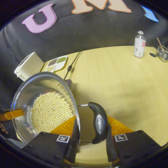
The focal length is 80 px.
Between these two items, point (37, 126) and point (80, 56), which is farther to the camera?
point (80, 56)

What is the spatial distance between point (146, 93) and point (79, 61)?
0.401m

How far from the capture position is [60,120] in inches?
6.80

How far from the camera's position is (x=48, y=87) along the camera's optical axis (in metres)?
0.221

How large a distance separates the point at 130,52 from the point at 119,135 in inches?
19.69

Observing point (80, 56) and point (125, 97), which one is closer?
point (125, 97)

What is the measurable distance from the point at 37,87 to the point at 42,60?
0.438 meters

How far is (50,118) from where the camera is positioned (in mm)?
183

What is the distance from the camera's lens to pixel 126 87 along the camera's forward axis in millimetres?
251

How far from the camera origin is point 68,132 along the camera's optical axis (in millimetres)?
78

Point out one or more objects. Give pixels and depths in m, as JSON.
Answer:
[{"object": "pot", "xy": [43, 105], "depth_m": 0.215}, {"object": "yellow table", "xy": [126, 81], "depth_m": 0.265}]

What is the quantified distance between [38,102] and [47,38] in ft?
1.583

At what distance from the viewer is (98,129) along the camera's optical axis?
9.2 cm

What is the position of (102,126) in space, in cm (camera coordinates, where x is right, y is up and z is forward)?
(2.7, -7.1, 9.2)

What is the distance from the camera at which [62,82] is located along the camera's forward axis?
0.149 meters

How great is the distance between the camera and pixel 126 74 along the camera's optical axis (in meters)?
0.288

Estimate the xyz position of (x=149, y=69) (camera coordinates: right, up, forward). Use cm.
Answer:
(32.8, 8.9, 26.0)

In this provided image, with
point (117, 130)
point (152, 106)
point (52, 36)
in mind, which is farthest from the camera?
point (52, 36)
